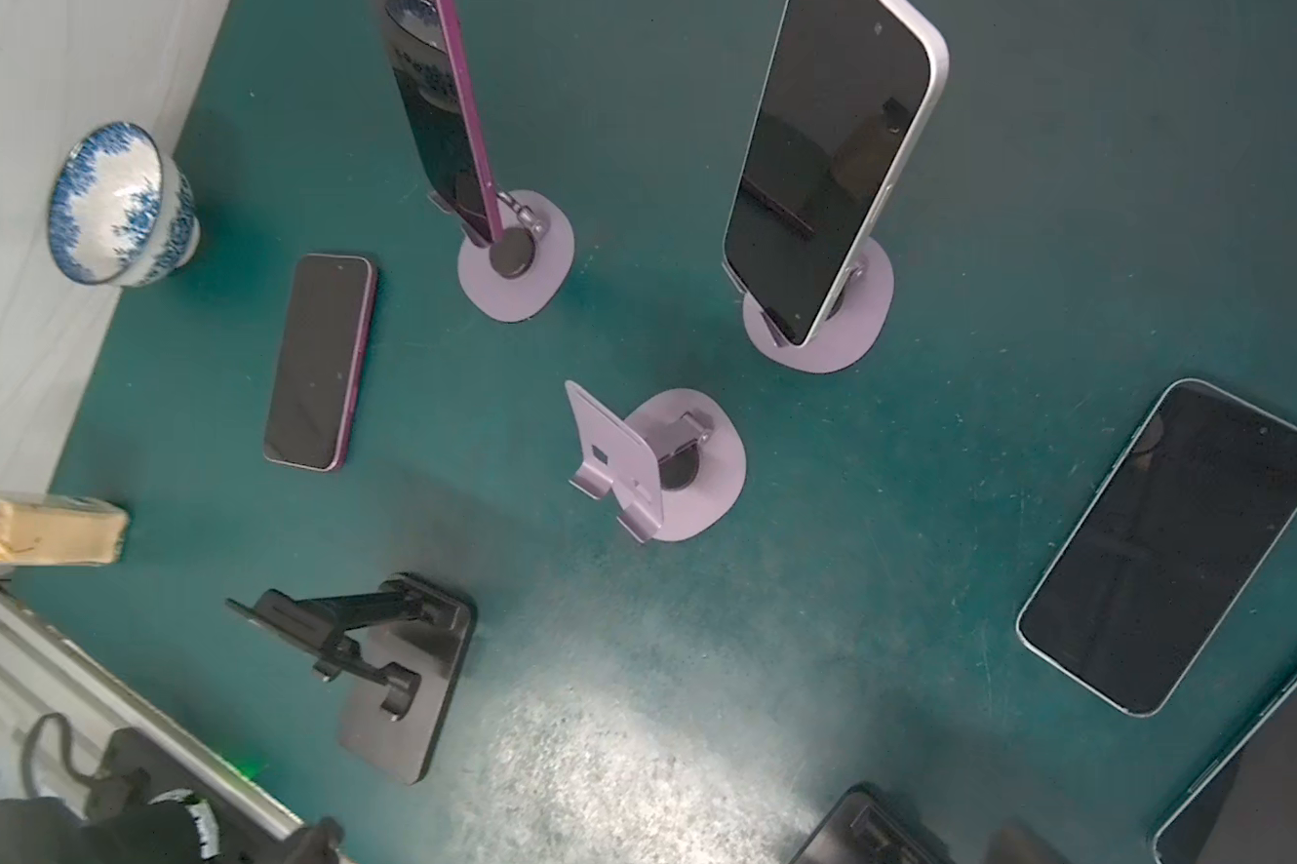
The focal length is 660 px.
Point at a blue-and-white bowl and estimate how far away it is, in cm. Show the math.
Pixel: (121, 202)
Opposite edges: (124, 121), (124, 287)
Size in pixels = 287 − 121 = 166 px
Actual size ≈ 12.8 cm
Distance = focal length × actual size / size in pixels = 660 × 12.8 / 166 = 50.9 cm
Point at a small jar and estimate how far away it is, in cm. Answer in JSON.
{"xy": [16, 526], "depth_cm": 45.8}
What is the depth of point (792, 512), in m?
0.381
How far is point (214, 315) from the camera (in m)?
0.539
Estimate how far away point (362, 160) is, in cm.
51.1
